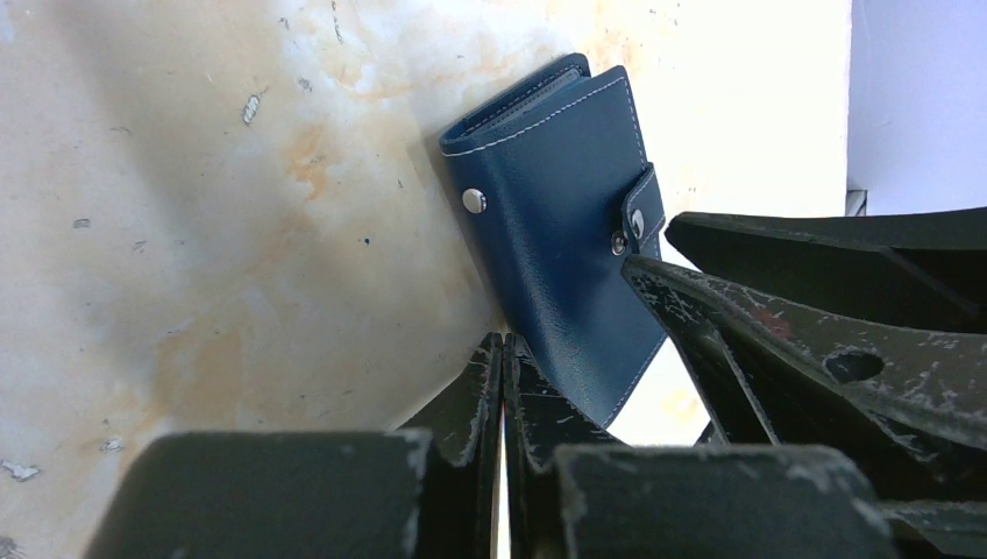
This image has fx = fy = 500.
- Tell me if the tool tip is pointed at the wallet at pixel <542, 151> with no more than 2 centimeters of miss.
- No.
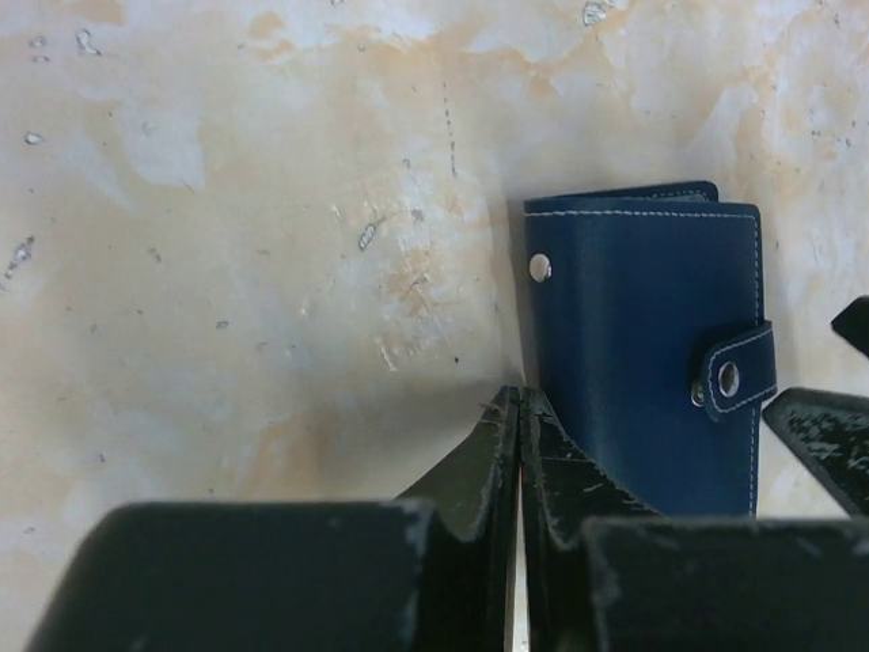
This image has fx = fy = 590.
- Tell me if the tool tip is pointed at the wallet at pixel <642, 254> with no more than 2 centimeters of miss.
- No.
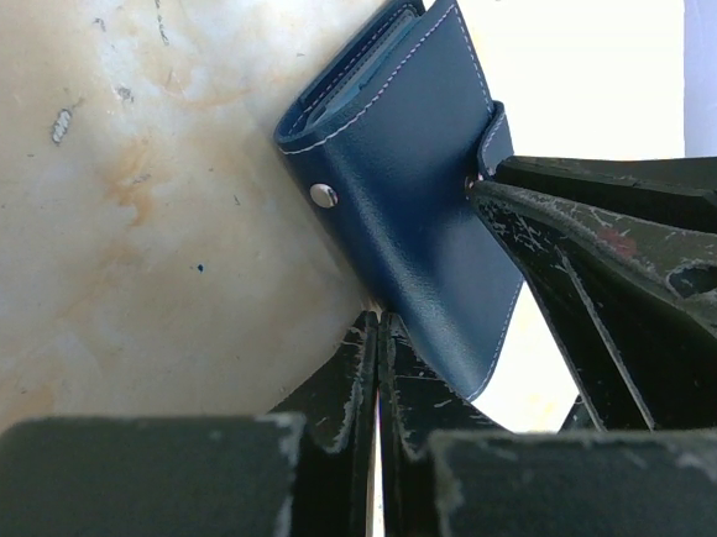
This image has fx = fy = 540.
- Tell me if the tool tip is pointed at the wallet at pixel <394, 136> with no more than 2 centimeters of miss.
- No.
